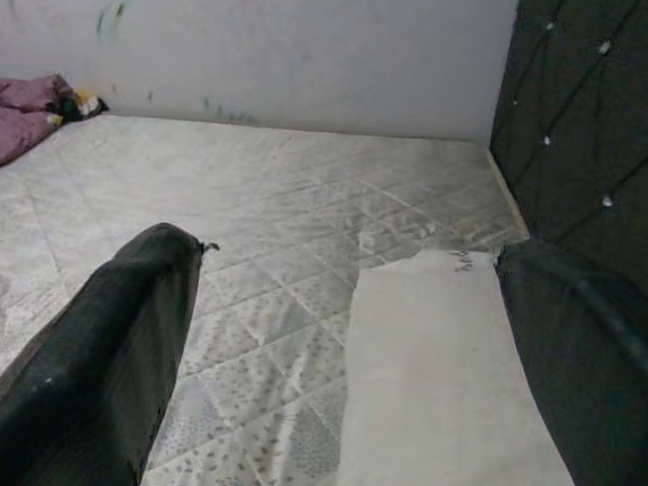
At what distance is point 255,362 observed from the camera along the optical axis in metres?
0.602

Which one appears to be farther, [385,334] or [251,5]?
[251,5]

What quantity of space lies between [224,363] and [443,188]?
65.0 cm

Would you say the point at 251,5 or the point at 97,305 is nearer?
the point at 97,305

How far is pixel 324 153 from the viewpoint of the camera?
1193mm

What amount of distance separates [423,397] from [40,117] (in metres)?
1.307

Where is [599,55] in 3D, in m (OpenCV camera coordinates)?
(0.395, -0.269, 0.670)

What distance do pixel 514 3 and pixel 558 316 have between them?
1.230 m

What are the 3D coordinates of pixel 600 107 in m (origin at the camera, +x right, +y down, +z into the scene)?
(0.386, -0.189, 0.655)

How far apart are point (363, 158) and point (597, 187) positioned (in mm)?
603

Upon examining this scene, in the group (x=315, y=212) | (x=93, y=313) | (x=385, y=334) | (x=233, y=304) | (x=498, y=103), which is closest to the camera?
(x=93, y=313)

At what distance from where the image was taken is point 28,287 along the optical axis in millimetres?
710

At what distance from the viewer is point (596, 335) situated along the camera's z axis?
2.80 inches

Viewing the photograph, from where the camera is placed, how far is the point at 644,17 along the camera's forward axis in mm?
573

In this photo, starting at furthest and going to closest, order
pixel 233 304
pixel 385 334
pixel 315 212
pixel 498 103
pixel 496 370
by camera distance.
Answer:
1. pixel 498 103
2. pixel 315 212
3. pixel 233 304
4. pixel 385 334
5. pixel 496 370

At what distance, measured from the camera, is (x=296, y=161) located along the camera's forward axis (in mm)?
1147

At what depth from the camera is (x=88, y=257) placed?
777 millimetres

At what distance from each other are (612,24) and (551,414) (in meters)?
0.741

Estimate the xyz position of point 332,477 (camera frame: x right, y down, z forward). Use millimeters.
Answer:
(8, 239, 481)

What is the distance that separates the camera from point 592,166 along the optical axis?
26.08 inches

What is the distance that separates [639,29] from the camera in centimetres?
58.2

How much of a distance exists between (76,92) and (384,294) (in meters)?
1.227

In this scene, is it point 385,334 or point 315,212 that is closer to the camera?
point 385,334
